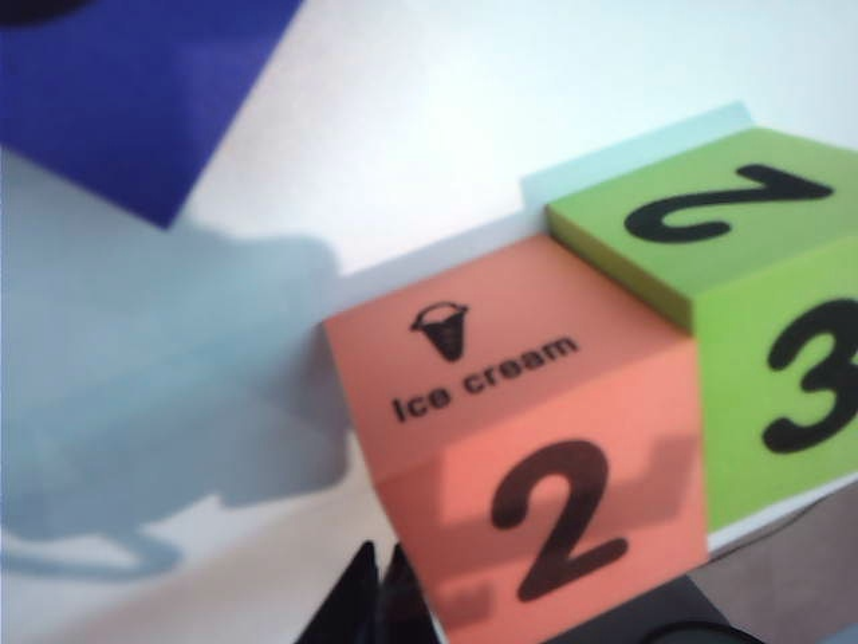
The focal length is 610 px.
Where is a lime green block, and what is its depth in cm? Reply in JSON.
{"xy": [731, 234], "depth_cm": 9.5}
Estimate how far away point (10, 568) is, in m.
0.13
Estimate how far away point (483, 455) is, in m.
0.09
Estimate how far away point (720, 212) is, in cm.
10.2
